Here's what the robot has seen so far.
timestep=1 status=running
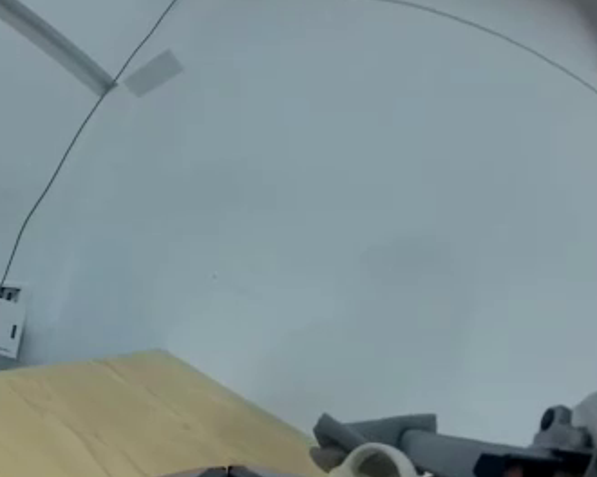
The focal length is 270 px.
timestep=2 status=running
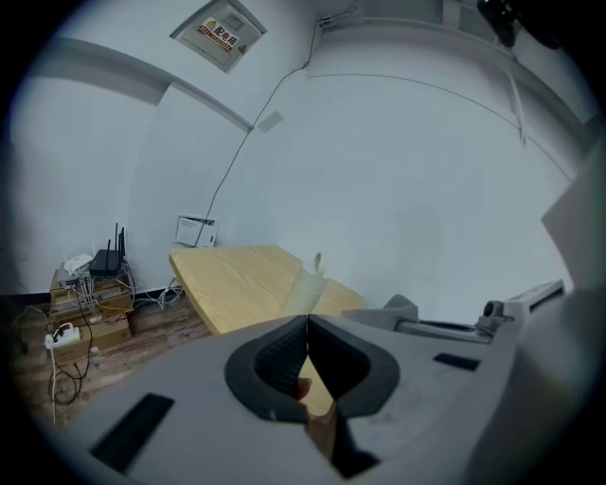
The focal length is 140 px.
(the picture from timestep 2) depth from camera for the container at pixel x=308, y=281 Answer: Estimated at 9.6 in.
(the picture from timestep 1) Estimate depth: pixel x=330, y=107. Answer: 30.1 in, roughly.
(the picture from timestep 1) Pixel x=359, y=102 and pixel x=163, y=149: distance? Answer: 22.4 in or so.
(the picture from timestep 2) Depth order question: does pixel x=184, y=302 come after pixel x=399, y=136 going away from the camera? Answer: yes
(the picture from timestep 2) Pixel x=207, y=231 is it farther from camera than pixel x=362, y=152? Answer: yes
